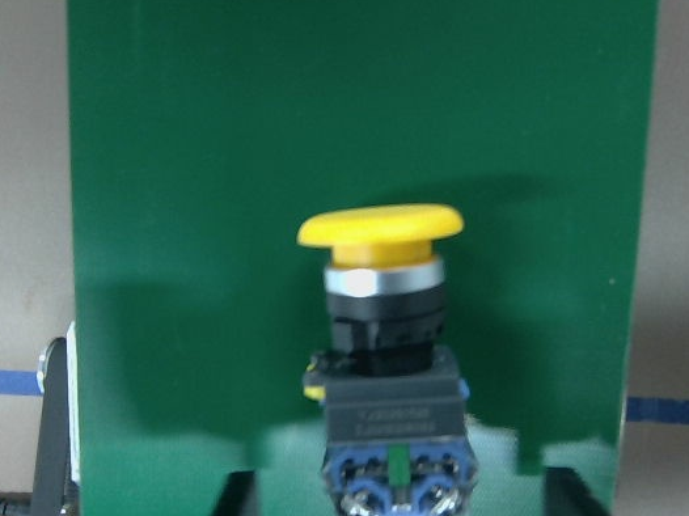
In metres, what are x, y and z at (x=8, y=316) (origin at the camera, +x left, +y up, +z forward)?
(0.133, -0.023, 0.242)

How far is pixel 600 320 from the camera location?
157 millimetres

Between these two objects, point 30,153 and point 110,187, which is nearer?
point 110,187

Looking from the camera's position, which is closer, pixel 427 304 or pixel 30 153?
pixel 427 304

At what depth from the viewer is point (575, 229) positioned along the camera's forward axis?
155 millimetres

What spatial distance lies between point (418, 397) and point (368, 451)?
0.016m

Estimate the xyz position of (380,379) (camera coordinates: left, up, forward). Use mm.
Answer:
(-8, -27, 132)

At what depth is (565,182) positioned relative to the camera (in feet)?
0.508

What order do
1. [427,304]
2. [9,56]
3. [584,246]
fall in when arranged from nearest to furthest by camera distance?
1. [427,304]
2. [584,246]
3. [9,56]

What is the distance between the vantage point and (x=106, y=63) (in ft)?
0.524

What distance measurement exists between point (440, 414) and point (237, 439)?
0.211 ft

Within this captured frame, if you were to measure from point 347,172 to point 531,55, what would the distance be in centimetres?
5.4

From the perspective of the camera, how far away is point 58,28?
0.757ft

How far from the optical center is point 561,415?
160 mm

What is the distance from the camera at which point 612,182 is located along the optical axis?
0.154 m

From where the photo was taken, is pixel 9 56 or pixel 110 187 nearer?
pixel 110 187

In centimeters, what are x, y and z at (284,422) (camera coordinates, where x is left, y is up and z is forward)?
(1.6, -4.5, 16.5)

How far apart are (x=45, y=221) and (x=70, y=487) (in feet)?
0.336

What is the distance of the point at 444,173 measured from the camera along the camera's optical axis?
0.515 ft

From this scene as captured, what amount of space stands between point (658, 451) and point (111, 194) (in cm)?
22.0

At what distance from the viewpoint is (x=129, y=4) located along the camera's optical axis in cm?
15.9

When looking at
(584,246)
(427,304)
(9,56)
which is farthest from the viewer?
(9,56)

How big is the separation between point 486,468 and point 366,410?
52 millimetres
